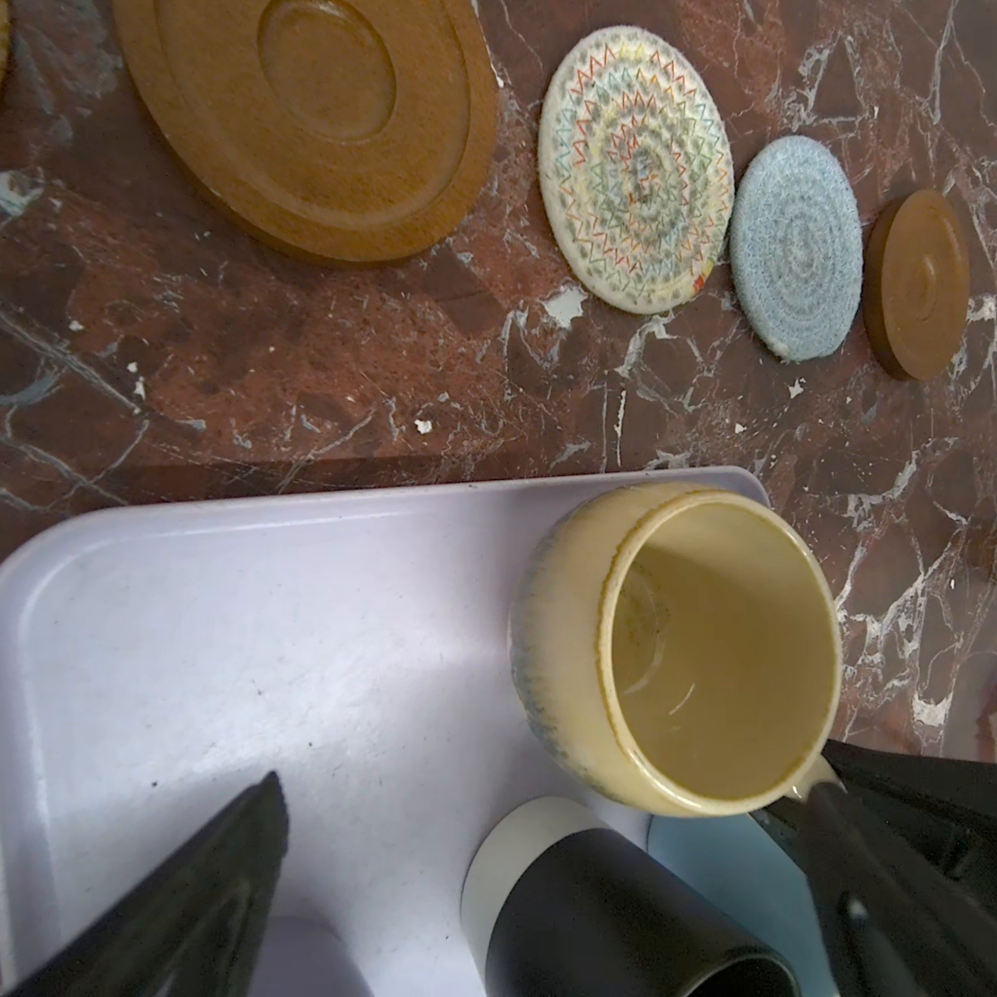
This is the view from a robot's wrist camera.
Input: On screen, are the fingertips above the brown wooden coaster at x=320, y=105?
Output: No.
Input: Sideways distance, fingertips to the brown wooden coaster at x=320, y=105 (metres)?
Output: That's 0.07 m to the left.
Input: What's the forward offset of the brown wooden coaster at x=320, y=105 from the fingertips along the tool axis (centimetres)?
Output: About 14 cm, forward only.
